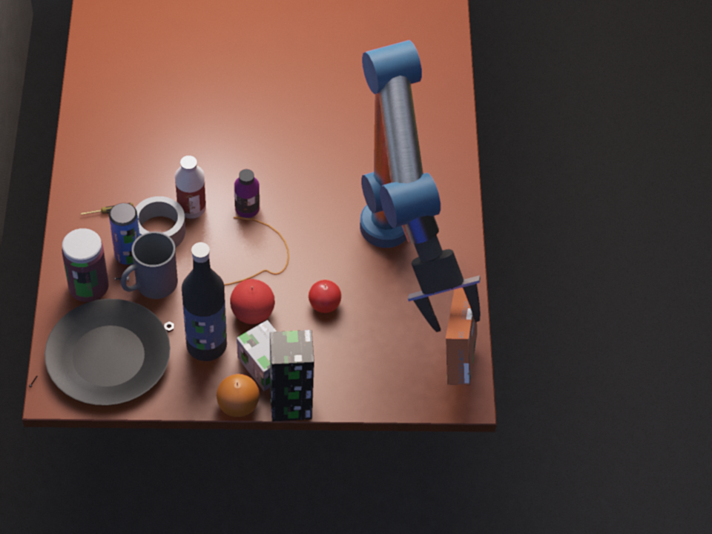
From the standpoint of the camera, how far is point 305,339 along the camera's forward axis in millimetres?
2822

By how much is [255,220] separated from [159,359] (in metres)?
0.367

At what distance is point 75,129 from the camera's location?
3.321 m

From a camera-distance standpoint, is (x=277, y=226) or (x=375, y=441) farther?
(x=375, y=441)

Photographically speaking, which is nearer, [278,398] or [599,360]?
[278,398]

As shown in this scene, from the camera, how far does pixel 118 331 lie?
3.046 metres

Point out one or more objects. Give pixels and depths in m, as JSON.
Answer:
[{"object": "can", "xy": [124, 231], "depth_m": 3.042}]

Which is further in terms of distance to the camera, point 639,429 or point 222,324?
point 639,429

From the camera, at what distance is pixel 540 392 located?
407.1 cm

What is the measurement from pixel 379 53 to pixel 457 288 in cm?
46.6

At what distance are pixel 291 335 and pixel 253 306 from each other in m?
0.209

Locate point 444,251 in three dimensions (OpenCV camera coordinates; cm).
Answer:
(15.5, -2.8, 288.0)

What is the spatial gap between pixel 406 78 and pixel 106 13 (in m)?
0.929

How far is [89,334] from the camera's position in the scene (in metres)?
3.039

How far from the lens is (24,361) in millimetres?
4062

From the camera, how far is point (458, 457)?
3957 millimetres

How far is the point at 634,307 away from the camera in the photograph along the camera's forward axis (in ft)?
13.869

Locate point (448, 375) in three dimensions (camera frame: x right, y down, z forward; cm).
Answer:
(16.2, 19.0, 287.6)
